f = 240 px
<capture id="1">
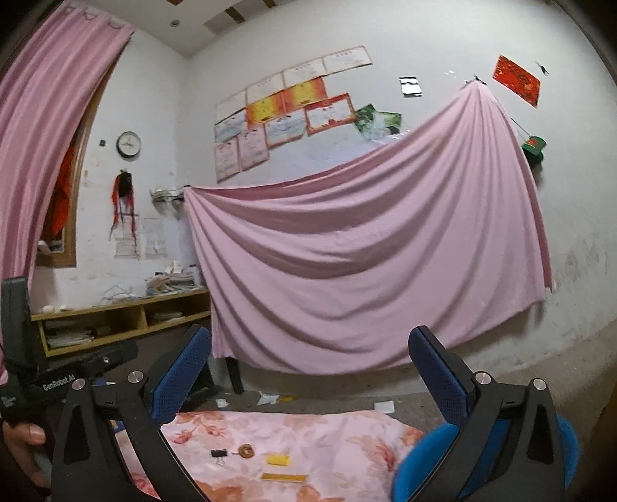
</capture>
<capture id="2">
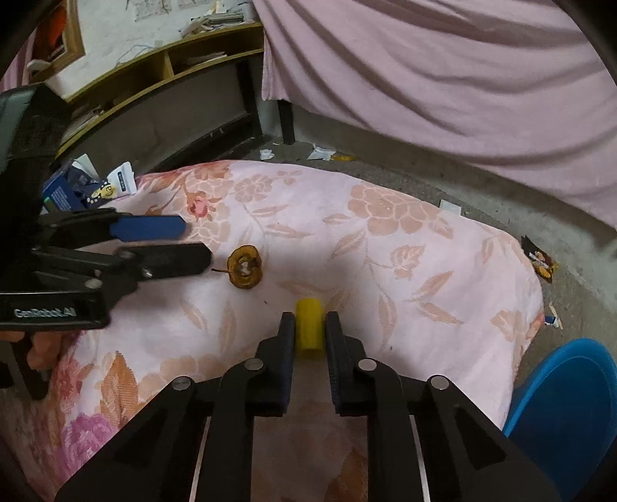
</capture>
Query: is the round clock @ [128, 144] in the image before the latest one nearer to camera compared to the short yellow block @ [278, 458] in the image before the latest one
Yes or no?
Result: no
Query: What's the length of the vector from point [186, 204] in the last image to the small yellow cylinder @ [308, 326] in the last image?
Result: ~158 mm
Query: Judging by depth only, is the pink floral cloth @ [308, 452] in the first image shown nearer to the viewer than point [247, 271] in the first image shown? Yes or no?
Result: yes
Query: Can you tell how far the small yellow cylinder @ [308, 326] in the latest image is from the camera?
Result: ~112 mm
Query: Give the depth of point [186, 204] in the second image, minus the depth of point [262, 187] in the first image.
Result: -993 mm
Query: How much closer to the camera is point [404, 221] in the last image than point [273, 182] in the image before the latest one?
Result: 1099 mm
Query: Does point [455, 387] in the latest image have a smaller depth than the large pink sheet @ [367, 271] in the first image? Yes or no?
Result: yes
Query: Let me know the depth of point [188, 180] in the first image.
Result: ~1498 mm
